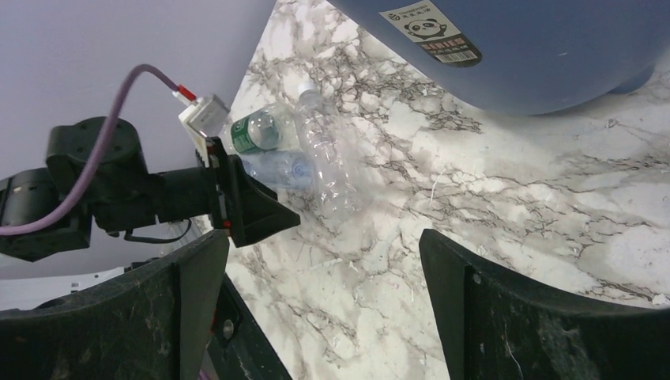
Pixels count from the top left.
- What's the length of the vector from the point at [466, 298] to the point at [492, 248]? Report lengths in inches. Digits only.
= 9.4
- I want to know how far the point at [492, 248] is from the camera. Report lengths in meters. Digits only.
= 0.311
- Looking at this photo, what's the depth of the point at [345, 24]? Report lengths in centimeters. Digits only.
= 52.9
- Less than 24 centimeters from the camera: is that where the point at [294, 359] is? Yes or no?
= no
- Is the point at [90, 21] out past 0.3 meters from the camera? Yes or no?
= yes
